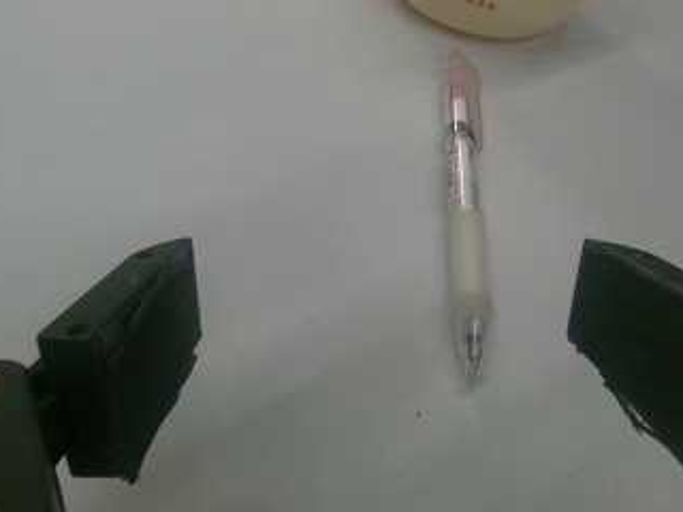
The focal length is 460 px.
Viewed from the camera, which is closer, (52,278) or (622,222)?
(52,278)

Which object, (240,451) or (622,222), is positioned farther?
(622,222)

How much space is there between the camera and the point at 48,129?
0.162 m

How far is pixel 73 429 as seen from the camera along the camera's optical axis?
0.064 metres

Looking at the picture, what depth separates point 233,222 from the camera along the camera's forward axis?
14.8cm

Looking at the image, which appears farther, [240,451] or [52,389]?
[240,451]

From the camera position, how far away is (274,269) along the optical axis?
0.140 meters

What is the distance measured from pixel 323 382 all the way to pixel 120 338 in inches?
2.60

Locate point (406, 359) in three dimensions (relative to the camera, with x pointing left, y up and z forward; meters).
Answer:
(-0.018, -0.029, 0.129)

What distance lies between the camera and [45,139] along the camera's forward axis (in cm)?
15.9

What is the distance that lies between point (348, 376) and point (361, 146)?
89 millimetres

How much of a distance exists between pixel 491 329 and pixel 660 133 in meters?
0.137

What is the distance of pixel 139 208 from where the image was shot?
0.147 m

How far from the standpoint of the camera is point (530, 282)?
0.485ft

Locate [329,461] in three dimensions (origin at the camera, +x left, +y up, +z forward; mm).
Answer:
(3, -50, 112)

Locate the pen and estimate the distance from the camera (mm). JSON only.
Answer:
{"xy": [466, 225], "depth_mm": 148}

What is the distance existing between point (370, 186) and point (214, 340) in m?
0.075

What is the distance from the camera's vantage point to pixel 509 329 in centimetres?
13.8
